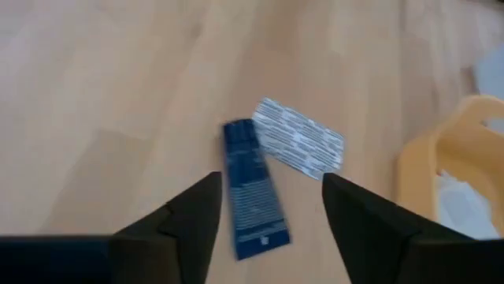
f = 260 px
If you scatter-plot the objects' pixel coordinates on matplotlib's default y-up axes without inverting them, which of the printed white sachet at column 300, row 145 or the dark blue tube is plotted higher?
The dark blue tube
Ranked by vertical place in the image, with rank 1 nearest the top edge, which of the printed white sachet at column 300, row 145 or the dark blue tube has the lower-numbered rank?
The printed white sachet
